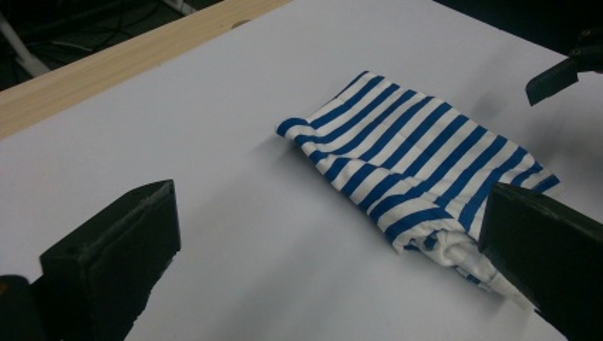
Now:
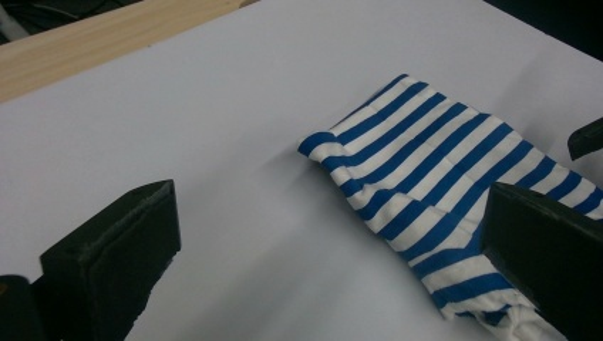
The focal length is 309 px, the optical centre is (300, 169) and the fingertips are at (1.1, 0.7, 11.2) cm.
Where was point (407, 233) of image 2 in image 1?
[361, 187]
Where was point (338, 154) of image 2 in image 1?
[308, 134]
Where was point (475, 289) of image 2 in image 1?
[411, 221]
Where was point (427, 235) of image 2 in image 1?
[376, 187]
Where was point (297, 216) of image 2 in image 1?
[282, 188]
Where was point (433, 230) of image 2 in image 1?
[380, 183]
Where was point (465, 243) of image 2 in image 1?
[405, 191]
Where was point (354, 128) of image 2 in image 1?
[325, 116]
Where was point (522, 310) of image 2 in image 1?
[448, 235]
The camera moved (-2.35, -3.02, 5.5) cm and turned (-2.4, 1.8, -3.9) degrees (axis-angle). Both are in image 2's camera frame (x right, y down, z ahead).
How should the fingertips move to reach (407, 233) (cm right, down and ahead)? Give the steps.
Same point in image 1: (361, 187)
Lens distortion: small
Without the rotation = (361, 187) rotated by (2.4, -1.8, 3.9) degrees = (350, 178)
Shift in x = 350 − 407 = -57 px
Pixels from centre = 350 − 300 = 50 px
Depth = (focal length × move right − pixels from centre × move ahead) / shift = (309 × (-2.35) − 50 × 5.5) / (-57) = (-726.15 − 275) / (-57) = -1001.15 / (-57) = 17.6 cm
Right of the camera = (x − centre x) × depth / focal length = (407 − 300) × 17.6 / 309 = 6.1 cm
Down from the camera = (y − centre y) × depth / focal length = (233 − 169) × 17.6 / 309 = 3.6 cm
Offset = (right, down, depth) − fingertips = (6.1, 3.6, 17.6) − (1.1, 0.7, 11.2) = (5.0, 2.9, 6.4) cm
Between the fingers? no
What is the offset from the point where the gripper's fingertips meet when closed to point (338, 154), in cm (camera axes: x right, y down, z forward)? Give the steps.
Same point in image 1: (308, 134)
Lens distortion: small
Without the rotation = (308, 134) rotated by (2.4, -1.8, 3.9) degrees = (301, 121)
Shift in x = 301 − 338 = -37 px
Pixels from centre = 301 − 300 = 1 px
Depth = (focal length × move right − pixels from centre × move ahead) / shift = (309 × (-2.35) − 1 × 5.5) / (-37) = (-726.15 − 5.5) / (-37) = -731.65 / (-37) = 19.8 cm
Right of the camera = (x − centre x) × depth / focal length = (338 − 300) × 19.8 / 309 = 2.4 cm
Down from the camera = (y − centre y) × depth / focal length = (154 − 169) × 19.8 / 309 = -1.0 cm
Offset = (right, down, depth) − fingertips = (2.4, -1.0, 19.8) − (1.1, 0.7, 11.2) = (1.3, -1.7, 8.6) cm
Between the fingers? no
